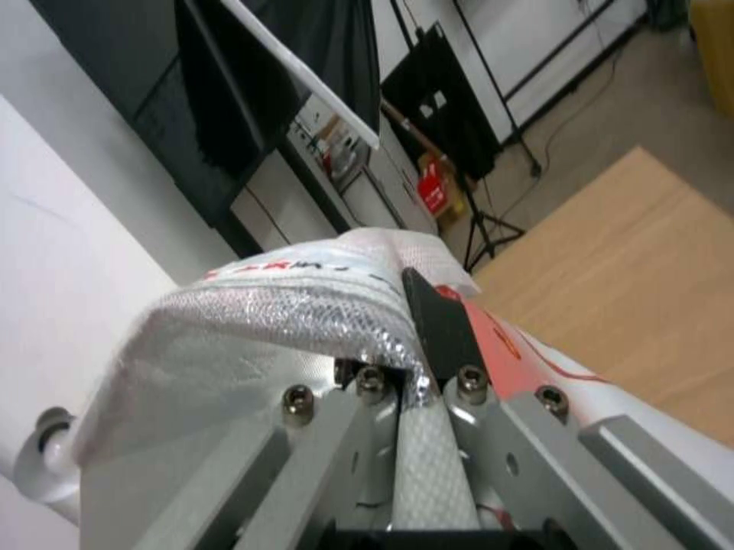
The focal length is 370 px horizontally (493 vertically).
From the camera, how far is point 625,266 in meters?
0.498

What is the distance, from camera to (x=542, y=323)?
1.805ft

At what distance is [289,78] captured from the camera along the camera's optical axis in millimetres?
1246

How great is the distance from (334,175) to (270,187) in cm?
64.6

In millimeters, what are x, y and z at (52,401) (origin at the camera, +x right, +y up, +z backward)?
(-885, -260, -1024)

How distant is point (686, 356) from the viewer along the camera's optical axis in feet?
1.261

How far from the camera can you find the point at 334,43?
1.096 meters

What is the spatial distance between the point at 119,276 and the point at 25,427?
595 millimetres

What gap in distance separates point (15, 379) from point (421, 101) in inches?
92.19

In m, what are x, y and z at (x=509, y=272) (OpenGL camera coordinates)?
(0.256, 0.007, -0.674)

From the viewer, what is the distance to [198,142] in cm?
80.9

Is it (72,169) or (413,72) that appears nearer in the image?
(72,169)

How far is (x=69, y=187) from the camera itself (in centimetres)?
76.9

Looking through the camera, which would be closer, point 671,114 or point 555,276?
point 555,276

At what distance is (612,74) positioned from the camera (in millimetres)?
2279

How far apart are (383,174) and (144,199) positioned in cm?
135.4

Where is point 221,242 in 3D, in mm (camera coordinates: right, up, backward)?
(-393, 69, -982)

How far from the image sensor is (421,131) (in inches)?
104.60

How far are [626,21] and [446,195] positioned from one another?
140.6 centimetres

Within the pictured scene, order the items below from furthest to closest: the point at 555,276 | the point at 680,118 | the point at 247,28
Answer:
the point at 680,118 → the point at 247,28 → the point at 555,276

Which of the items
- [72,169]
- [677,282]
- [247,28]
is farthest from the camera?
[247,28]

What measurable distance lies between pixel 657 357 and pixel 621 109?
2085 millimetres

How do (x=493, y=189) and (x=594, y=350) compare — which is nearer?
(x=594, y=350)
